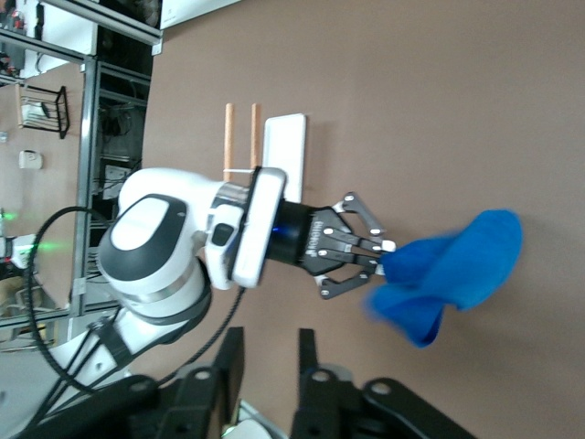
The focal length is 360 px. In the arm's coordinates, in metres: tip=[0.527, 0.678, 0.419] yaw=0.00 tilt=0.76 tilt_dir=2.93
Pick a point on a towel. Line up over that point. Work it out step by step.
Towel: at (457, 274)
Spot straight below the gripper: (471, 278)
Offset right in the image: about -0.012 m
Offset up in the image: about 0.005 m
Image right, in the arm's axes = (cos(yaw), sin(yaw)) = (cos(0.00), sin(0.00)) = (1.000, 0.000)
Image up, in the arm's axes = (-sin(yaw), cos(yaw)) = (0.000, 1.000)
Move = offset right * image right + offset up * image up = -0.012 * (1.000, 0.000) + 0.005 * (0.000, 1.000) = (-0.012, 0.005) m
Target = tip + move = (0.527, 0.678) + (-0.012, 0.005) = (0.515, 0.683) m
Distance to move = sqrt((-0.012)^2 + 0.005^2) = 0.013 m
Lined up to begin with (within 0.02 m)? 0.013 < 0.02, so yes
